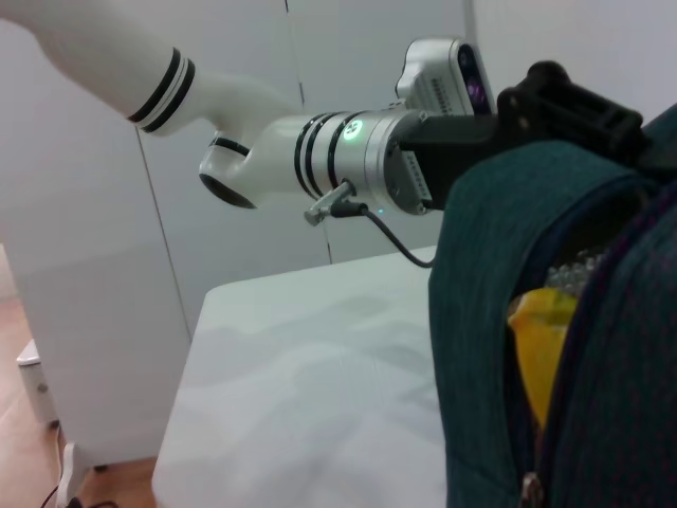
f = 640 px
Q: Identify whichever of the point at (223, 400) and the point at (415, 30) lies farther from the camera. Reply in plain English.
A: Farther: the point at (415, 30)
Q: Identify whichever of the point at (165, 252) and the point at (131, 461) lies farther from the camera. Reply in plain English.
A: Farther: the point at (131, 461)
Q: Identify whichever of the point at (109, 144) and the point at (146, 70) lies farther from the camera. Reply in plain English.
A: Farther: the point at (109, 144)
Q: how far away is the point at (165, 252) from the point at (131, 461)
Reply in plain English.
A: Close to 2.0 feet.
Q: How far away does the point at (150, 388) sit from the point where this was shot? Reply in plain English.
A: It's 5.2 feet away.
Q: How far apart, point to point, are the point at (146, 70) and the point at (223, 400)? Reply in plain English.
A: The distance is about 0.8 feet.
